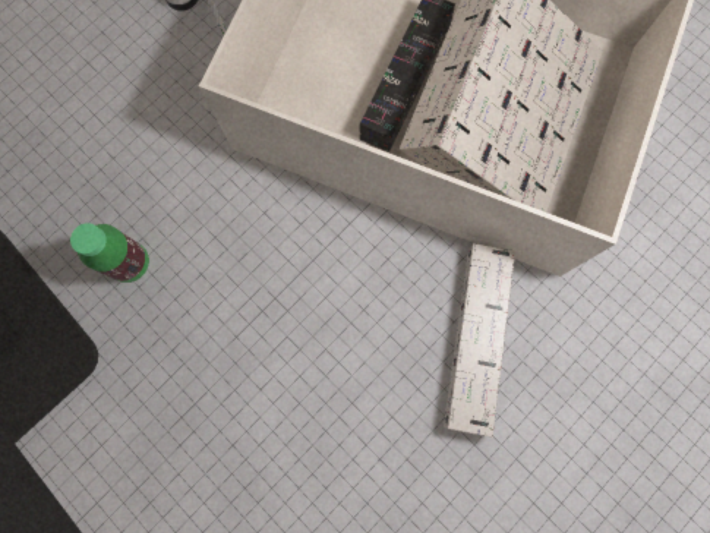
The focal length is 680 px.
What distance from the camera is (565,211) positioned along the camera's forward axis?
0.77 meters

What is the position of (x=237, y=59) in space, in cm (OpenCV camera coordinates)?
(-12.0, -21.3, 67.7)

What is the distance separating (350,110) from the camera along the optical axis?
0.79m

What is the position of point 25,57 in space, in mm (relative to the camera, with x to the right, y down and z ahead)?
(-410, -259, 812)

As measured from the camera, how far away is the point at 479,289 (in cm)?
71.8

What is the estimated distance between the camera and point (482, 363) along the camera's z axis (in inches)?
27.75

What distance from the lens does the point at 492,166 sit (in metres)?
0.67

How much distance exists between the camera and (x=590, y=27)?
79.5 centimetres

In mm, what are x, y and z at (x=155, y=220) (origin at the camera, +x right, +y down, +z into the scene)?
(-229, -54, 773)

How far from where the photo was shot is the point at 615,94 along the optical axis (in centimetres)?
79.2

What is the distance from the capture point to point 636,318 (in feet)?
2.46

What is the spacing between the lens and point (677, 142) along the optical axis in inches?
30.85

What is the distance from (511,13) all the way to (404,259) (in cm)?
28.3
